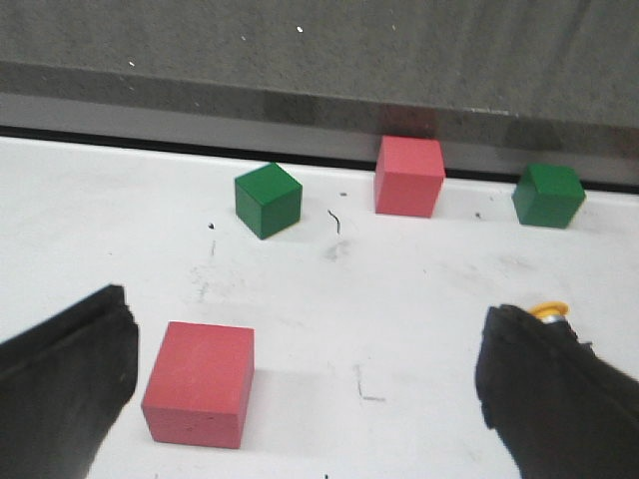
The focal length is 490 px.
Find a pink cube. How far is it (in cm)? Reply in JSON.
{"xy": [201, 381], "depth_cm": 31.0}
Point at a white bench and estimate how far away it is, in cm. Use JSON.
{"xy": [419, 300], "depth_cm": 44.2}
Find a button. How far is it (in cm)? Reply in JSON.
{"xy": [550, 310], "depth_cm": 40.6}
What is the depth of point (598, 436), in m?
0.070
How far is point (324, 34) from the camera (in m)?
0.603
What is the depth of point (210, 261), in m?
0.455
